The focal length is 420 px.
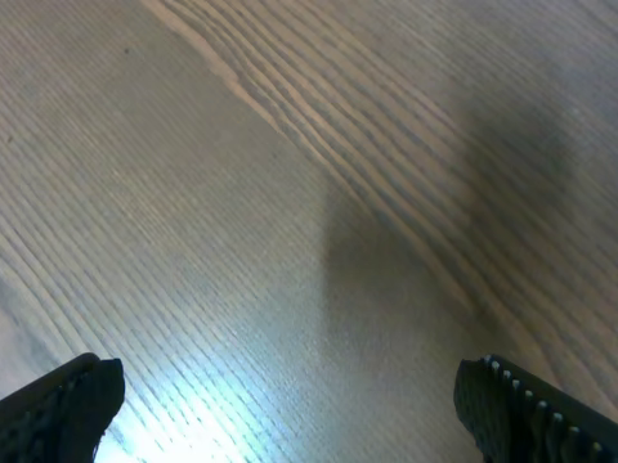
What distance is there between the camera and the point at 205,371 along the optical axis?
234mm

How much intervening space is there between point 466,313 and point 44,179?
272 mm

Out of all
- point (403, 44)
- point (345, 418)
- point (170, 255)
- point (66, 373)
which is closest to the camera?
point (66, 373)

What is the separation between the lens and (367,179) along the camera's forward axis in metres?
0.255

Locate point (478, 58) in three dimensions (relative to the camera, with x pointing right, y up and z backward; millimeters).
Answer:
(107, 110, -270)

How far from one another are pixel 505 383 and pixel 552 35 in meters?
0.271

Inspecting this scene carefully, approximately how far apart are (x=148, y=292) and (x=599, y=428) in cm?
22.8

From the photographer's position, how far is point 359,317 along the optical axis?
9.39 inches

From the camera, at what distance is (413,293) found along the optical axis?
0.240 meters

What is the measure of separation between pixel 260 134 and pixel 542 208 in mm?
174

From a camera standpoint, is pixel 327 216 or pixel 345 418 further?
pixel 327 216

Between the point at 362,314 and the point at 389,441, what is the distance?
68mm

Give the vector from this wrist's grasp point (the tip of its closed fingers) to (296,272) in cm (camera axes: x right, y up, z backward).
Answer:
(-0.2, 1.0, -15.0)

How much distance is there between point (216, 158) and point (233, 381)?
134 mm

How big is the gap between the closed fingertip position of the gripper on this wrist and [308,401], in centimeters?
14.7

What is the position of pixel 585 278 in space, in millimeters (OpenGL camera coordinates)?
(155, -26, -239)

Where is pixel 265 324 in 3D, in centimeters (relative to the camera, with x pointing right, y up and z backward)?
(-2.5, -5.3, -23.9)

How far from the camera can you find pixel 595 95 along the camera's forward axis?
0.859 ft

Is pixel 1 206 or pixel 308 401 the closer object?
pixel 308 401

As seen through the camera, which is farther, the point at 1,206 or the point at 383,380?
the point at 1,206

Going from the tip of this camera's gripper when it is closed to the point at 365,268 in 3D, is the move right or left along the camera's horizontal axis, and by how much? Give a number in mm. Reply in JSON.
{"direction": "right", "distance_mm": 37}

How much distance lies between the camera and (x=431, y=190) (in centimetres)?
25.2

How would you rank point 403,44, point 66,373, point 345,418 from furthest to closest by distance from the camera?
point 403,44 > point 345,418 > point 66,373

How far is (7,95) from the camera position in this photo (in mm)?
274

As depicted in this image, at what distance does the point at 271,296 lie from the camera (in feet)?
0.794

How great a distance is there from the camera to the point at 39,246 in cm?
25.2

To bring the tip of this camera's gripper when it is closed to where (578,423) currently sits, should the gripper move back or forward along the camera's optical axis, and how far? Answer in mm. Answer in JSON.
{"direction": "back", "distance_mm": 30}
